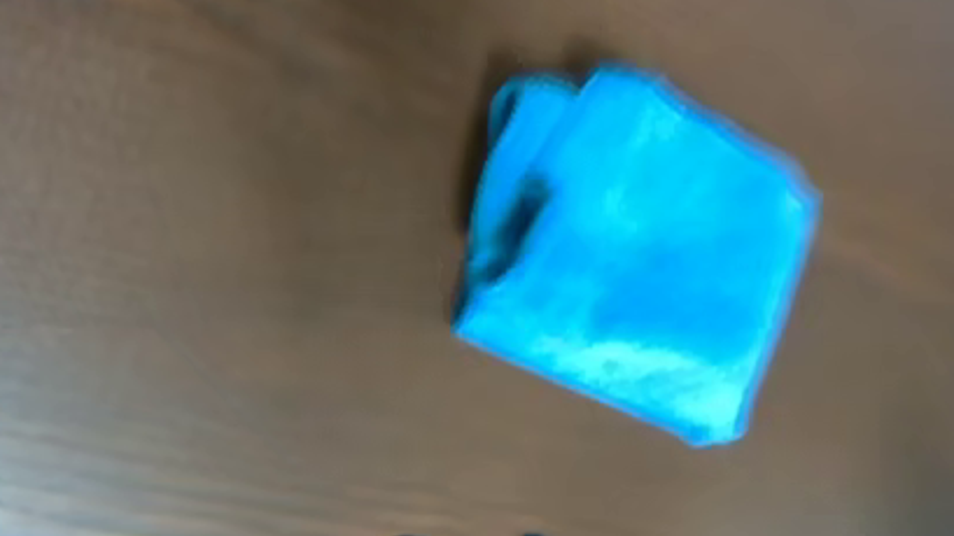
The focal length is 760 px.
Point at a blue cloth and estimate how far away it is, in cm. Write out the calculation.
Location: (644, 210)
Endpoints: (574, 389), (681, 95)
Size in the image = √((681 − 574)² + (389 − 95)²) = 313 px
Physical size ≈ 12.5 cm
Distance from the camera = focal length × physical size ÷ size in the image = 760 × 12.5 ÷ 313 = 30.4 cm
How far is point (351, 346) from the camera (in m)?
0.284
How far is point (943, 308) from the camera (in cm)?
43.5
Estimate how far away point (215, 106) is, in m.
0.263
